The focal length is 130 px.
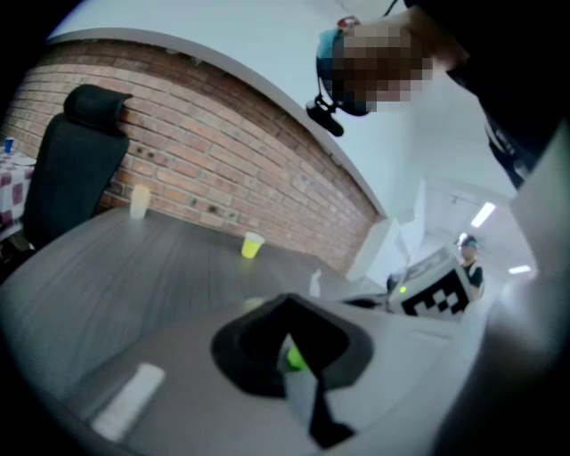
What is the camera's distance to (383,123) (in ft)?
2.359

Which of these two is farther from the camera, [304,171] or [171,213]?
[304,171]

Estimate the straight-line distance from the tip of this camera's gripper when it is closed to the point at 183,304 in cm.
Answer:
21.7

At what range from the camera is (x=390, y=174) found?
0.959m

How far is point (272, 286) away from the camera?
0.378 metres

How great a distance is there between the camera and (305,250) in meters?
0.913

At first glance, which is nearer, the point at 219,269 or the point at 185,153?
the point at 219,269

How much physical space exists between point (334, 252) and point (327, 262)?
103 mm

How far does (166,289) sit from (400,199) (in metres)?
1.741

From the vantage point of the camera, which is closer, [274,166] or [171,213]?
[171,213]

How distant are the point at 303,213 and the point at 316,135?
43.4 cm

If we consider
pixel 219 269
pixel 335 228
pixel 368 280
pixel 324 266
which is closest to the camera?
pixel 219 269

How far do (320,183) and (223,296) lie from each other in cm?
75.4

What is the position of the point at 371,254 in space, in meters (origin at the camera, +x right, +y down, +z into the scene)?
(0.901, 0.277, 1.253)

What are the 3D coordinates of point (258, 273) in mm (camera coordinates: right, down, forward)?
(-85, 146, 409)

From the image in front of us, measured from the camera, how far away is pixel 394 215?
115.6 cm

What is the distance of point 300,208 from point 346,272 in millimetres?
1024

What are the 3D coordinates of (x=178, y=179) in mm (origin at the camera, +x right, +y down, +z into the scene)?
(-425, -193, 435)

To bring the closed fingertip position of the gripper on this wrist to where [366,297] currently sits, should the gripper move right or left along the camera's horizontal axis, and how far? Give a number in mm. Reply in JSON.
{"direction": "right", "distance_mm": 106}

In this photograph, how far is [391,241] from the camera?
1320 mm

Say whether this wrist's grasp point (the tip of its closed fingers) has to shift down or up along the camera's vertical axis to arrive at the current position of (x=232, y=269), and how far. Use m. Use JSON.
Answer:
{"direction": "down", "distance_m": 0.066}

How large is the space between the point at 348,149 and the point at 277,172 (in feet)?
1.366

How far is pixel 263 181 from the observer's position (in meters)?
0.612

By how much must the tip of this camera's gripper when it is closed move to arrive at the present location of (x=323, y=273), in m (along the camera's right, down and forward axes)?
(0.194, 0.191, 0.569)

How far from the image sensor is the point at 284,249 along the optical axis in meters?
0.777

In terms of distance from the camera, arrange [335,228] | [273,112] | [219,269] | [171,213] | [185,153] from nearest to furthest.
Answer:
[219,269] → [185,153] → [171,213] → [273,112] → [335,228]

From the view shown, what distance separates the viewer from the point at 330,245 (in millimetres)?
1036
